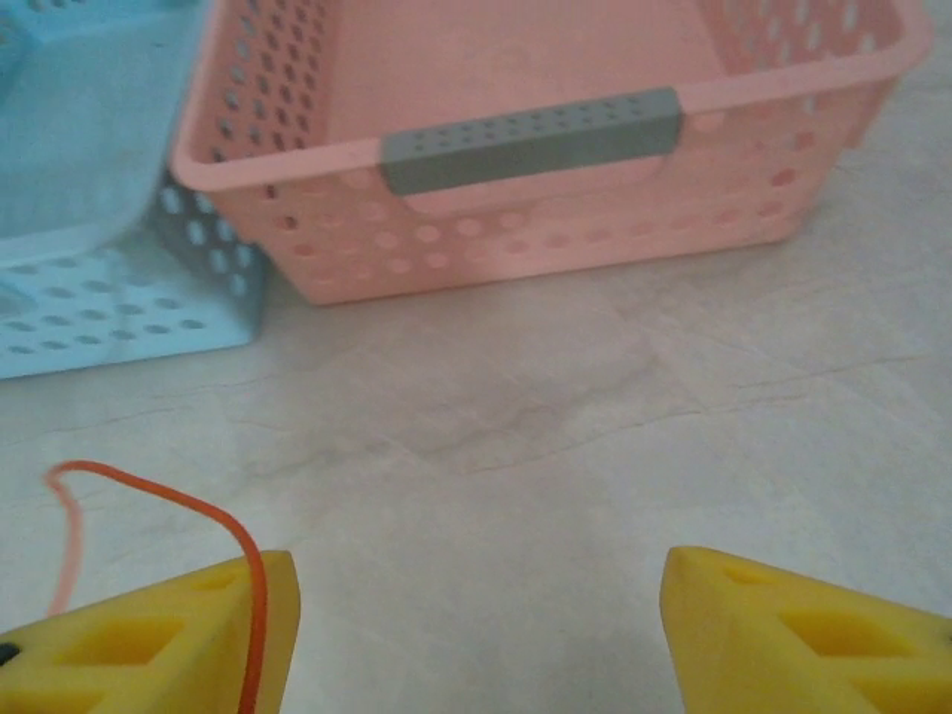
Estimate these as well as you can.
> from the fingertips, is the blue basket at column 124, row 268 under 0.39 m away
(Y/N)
Y
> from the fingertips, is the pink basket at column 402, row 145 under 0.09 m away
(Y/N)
N
